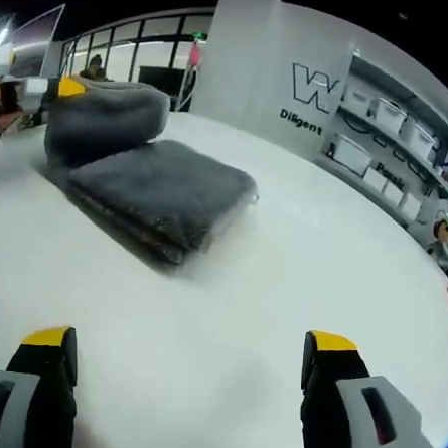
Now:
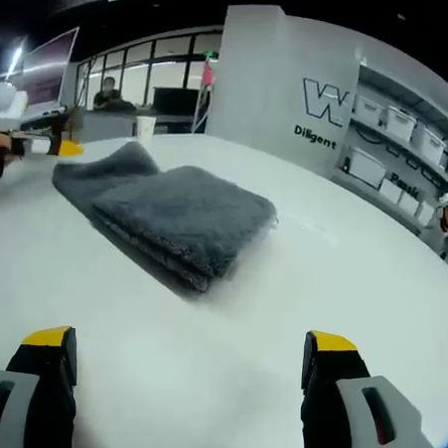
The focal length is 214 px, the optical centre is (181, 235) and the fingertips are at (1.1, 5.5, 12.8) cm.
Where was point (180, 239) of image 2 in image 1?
[154, 210]
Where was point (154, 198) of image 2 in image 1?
[130, 170]
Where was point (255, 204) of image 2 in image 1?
[233, 178]
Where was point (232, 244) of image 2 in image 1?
[208, 216]
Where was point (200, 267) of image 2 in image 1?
[175, 238]
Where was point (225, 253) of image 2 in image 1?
[200, 224]
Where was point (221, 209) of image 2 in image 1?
[199, 182]
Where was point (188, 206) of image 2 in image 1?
[165, 178]
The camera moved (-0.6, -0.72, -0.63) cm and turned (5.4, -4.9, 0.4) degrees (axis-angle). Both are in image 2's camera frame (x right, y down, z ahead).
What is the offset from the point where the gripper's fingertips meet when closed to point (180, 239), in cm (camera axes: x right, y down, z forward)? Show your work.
In image 1: (154, 210)
Lens distortion: small
Corrected for the turn = (154, 210) rotated by (-5.4, 4.9, -0.4) degrees = (172, 231)
Disparity in x = 172 - 180 = -8 px, too small to triangulate
Depth ≈ 17.9 cm
Right of the camera = (x - centre x) * depth / focal length = (180 - 181) * 17.9 / 214 = -0.1 cm
Down from the camera = (y - centre y) * depth / focal length = (239 - 235) * 17.9 / 214 = 0.3 cm
From the fingertips = (right, down, depth) - fingertips = (-0.1, 0.3, 17.9) - (1.1, 5.5, 12.8) = (-1.2, -5.2, 5.1) cm
Is that point where the fingertips would close? no
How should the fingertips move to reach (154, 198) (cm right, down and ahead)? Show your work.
In image 1: (130, 170)
Lens distortion: small
Corrected for the turn = (130, 170) rotated by (-5.4, 4.9, -0.4) degrees = (150, 193)
Disparity in y = 193 - 198 = -5 px, too small to triangulate
Depth ≈ 22.9 cm
Right of the camera = (x - centre x) * depth / focal length = (154 - 181) * 22.9 / 214 = -2.9 cm
Down from the camera = (y - centre y) * depth / focal length = (198 - 235) * 22.9 / 214 = -4.0 cm
From the fingertips = (right, down, depth) - fingertips = (-2.9, -4.0, 22.9) - (1.1, 5.5, 12.8) = (-4.0, -9.5, 10.1) cm
Is that point where the fingertips would close? no
